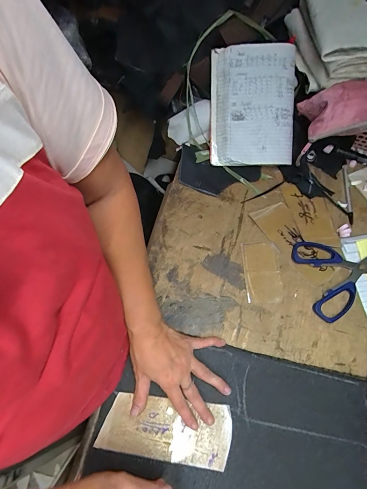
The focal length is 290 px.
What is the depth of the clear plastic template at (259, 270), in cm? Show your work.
Opposite edges: (258, 243), (266, 304)
Real size ≈ 10.0 cm
Size in the image = √((266 - 258)² + (304 - 243)²) = 62 px
Depth = focal length · real size / size in the image = 290 · 10.0 / 62 = 46.8 cm
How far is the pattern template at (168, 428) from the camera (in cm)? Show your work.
Opposite edges: (106, 417), (231, 440)
Real size ≈ 16.8 cm
Size in the image = √((231 - 106)² + (440 - 417)²) = 127 px
Depth = focal length · real size / size in the image = 290 · 16.8 / 127 = 38.4 cm
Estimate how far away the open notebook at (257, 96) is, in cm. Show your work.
Opposite edges: (252, 44), (252, 165)
Real size ≈ 21.4 cm
Size in the image = 165 - 44 = 121 px
Depth = focal length · real size / size in the image = 290 · 21.4 / 121 = 51.3 cm
